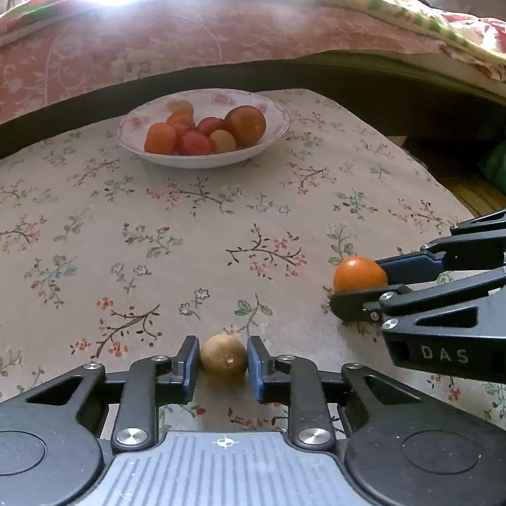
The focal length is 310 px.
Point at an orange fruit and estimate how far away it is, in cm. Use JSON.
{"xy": [359, 274], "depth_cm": 17.1}
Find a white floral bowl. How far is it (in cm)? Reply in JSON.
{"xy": [276, 114], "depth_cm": 31.0}
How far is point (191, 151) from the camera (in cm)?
26.9
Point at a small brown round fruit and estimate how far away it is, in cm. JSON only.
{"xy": [224, 358], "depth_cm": 14.1}
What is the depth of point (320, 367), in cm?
16.5
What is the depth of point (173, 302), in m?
0.20
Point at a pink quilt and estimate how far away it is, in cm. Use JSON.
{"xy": [143, 43], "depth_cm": 32.1}
